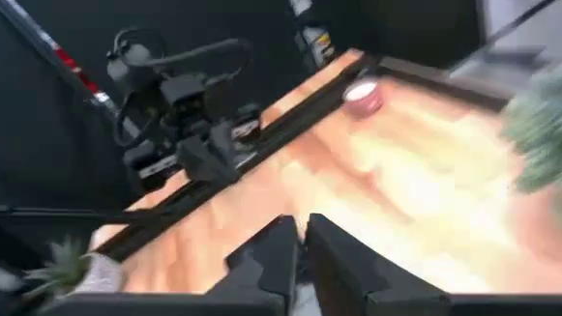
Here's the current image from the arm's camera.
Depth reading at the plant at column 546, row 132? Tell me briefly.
Close to 232 millimetres.
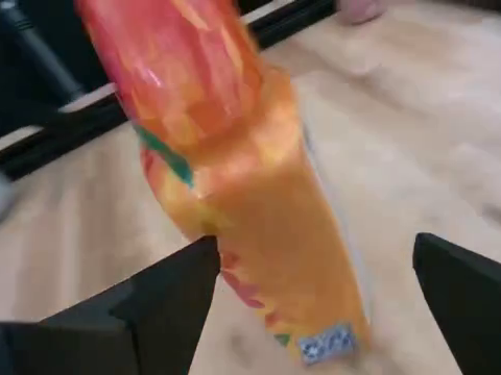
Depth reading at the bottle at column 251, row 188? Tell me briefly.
Close to 104 millimetres.
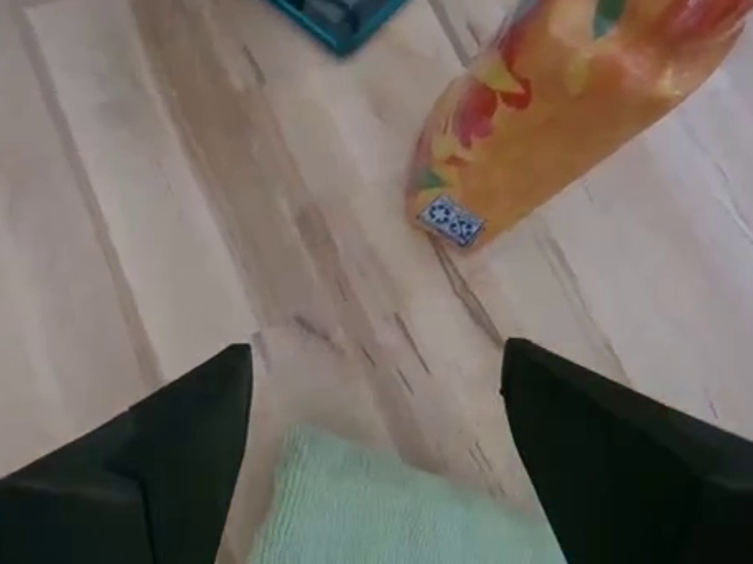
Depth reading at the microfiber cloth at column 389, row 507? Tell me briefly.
Close to 233 millimetres.
